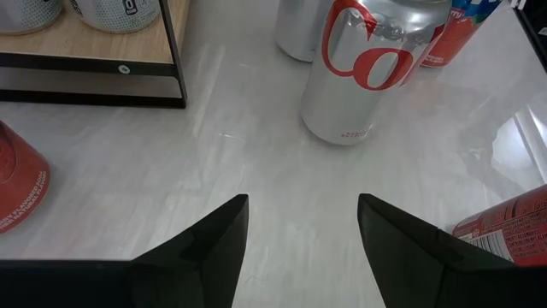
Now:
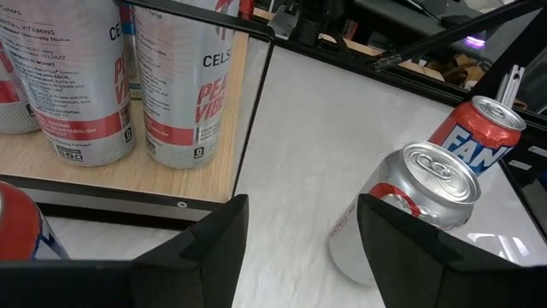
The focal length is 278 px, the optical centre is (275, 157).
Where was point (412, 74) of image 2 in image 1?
out of view
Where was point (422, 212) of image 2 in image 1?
[378, 22]
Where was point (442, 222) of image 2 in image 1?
[404, 32]
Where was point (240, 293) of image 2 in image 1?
[203, 160]
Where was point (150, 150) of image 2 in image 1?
[77, 11]
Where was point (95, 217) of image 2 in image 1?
[47, 100]
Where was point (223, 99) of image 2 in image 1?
out of view
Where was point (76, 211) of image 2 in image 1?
[26, 95]
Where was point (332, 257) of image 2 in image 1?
[304, 122]
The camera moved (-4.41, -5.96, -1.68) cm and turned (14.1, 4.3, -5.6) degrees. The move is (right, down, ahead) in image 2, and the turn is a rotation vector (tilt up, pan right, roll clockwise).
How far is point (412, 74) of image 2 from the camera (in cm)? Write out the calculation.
Match in image 1: out of view, so can't triangulate
Estimated depth ≈ 57.6 cm
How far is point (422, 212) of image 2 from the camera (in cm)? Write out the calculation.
Match in image 1: (378, 22)
Lens distortion: small
With the camera's turn undone = (378, 22) rotated by (-14.1, -4.3, 5.6) degrees = (356, 109)
Disparity in y = 109 - 212 = -103 px
Pixels from centre = 109 - 157 = -48 px
Depth = (focal length · move down - pixels from centre · move ahead) / disparity = (278 · (-5.96) - (-48) · (-1.68)) / (-103) = (-1656.88 - 80.64) / (-103) = -1737.52 / (-103) = 16.9 cm
